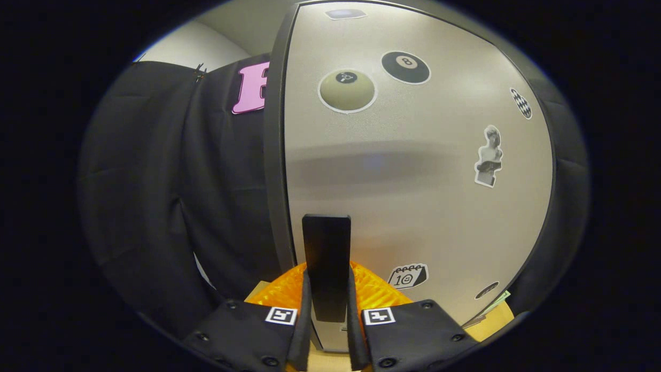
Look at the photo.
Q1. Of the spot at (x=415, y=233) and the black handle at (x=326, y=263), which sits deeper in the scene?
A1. The spot at (x=415, y=233) is the farther one.

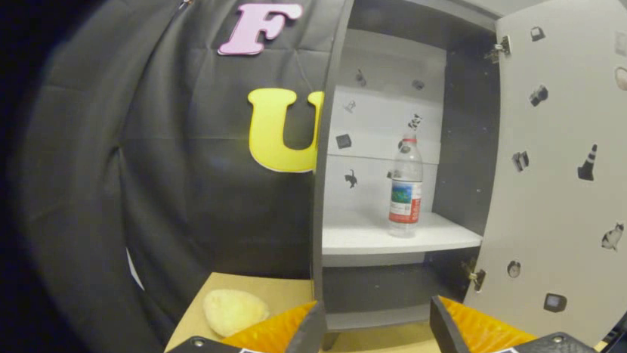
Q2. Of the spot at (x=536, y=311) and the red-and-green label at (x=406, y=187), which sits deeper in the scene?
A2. The red-and-green label at (x=406, y=187) is the farther one.

